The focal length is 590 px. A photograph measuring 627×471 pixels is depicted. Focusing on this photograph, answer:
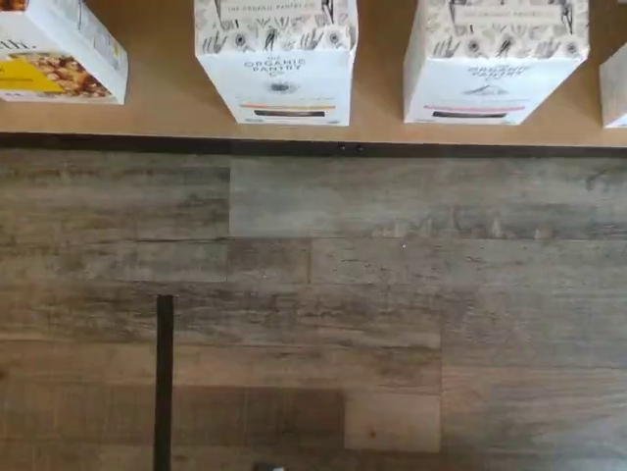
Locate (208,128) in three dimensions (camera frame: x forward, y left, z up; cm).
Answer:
(63.4, 12.2, 12.6)

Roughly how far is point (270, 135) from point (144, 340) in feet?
0.911

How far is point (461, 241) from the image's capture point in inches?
26.77

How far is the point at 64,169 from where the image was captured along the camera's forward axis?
0.710 meters

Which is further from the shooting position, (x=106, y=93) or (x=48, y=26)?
(x=106, y=93)

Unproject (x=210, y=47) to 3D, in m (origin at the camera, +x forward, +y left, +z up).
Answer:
(0.451, 0.085, 0.151)

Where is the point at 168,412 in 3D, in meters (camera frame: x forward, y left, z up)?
(0.676, 0.175, -0.189)

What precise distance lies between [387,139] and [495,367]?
280 millimetres

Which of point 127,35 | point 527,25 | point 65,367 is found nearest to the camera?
point 527,25

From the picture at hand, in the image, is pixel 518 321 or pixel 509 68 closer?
pixel 509 68

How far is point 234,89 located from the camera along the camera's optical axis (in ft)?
1.728

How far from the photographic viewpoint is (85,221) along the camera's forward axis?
702 mm

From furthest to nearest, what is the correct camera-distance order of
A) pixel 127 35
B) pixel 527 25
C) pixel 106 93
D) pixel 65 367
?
pixel 65 367 > pixel 127 35 > pixel 106 93 > pixel 527 25

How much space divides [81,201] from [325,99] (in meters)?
0.339

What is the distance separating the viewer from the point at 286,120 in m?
0.611

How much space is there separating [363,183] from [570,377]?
1.038 ft

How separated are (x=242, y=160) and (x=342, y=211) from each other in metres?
0.134

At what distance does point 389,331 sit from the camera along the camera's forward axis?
67.3cm

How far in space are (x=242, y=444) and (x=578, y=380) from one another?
0.381 metres

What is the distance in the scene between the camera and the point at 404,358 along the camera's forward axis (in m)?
0.669

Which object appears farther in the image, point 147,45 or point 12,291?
point 12,291

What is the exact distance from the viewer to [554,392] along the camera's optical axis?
65.9cm

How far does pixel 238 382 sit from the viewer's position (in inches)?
26.61
